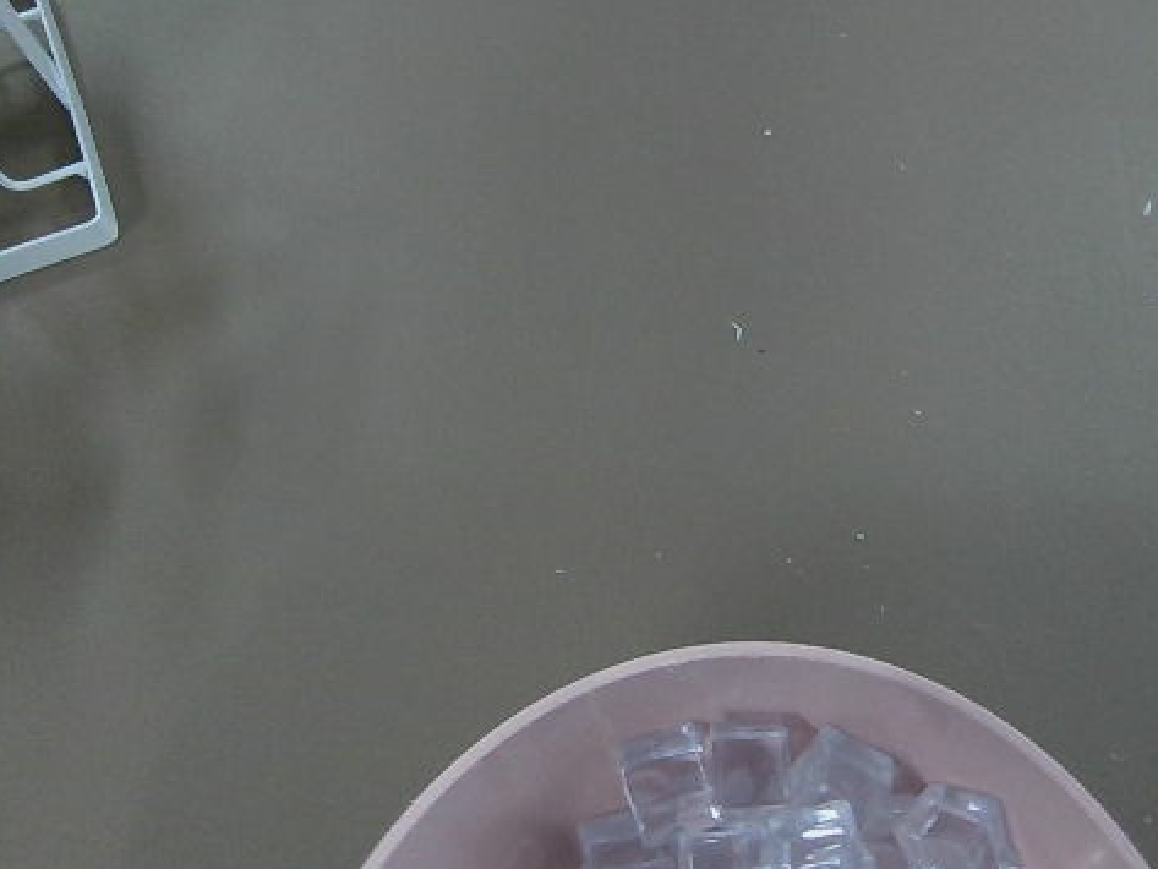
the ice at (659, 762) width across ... 2.3cm.
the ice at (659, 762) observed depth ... 29.7cm.
